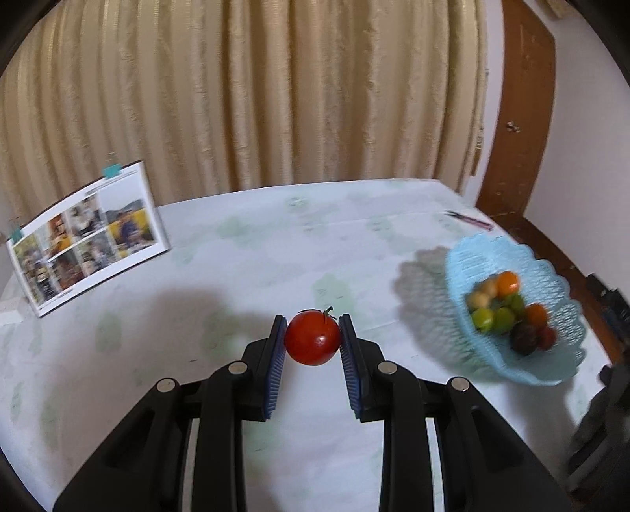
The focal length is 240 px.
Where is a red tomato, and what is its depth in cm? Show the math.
Pixel: (313, 337)
Opposite edges: (312, 309), (312, 366)
Apparent size = 366 - 309 = 57 px
Real size ≈ 2.7 cm
Depth = focal length · real size / apparent size = 240 · 2.7 / 57 = 11.4 cm
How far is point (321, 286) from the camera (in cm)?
27.4
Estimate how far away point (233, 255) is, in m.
0.313
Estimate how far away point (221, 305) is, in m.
0.250
